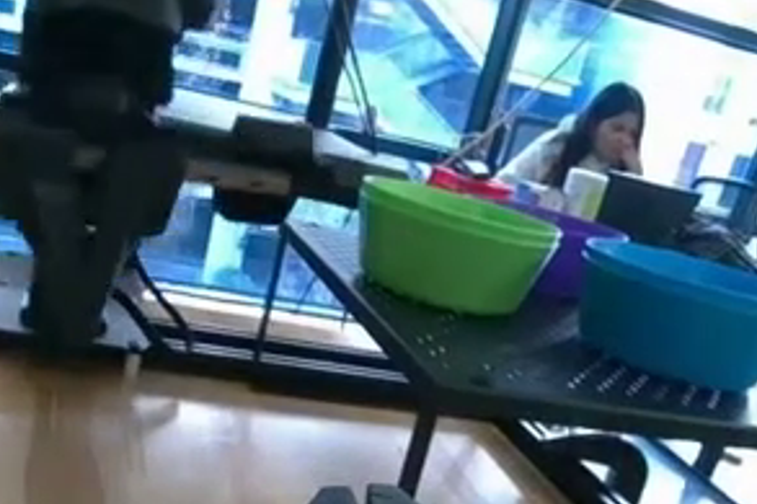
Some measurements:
If the camera were level and pointing due south, would the blue bowl located at <704, 334> be toward the west or east?
=> West.
Suppose the robot wants the blue bowl located at <704, 334> to leave its view as fast as possible. Should it rotate the camera left or right?
=> Left.
